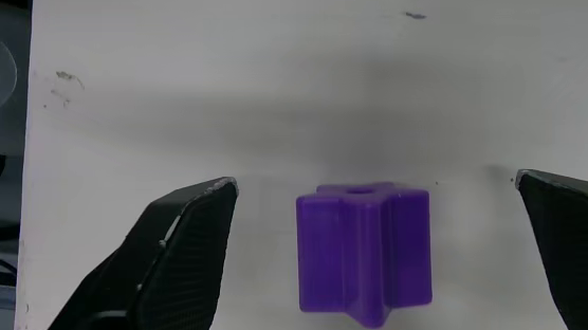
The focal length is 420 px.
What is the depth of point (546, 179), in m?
0.10
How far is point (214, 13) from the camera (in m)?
0.11
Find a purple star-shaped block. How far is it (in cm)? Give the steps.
Location: (365, 244)
Opposite edges: (297, 257), (429, 253)
Size in pixels = sqrt((429 - 297)^2 + (257 - 253)^2) = 132 px
Physical size: about 3.1 cm
Distance from the camera = focal length * physical size / size in pixels = 420 * 3.1 / 132 = 9.9 cm
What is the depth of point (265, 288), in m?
0.11
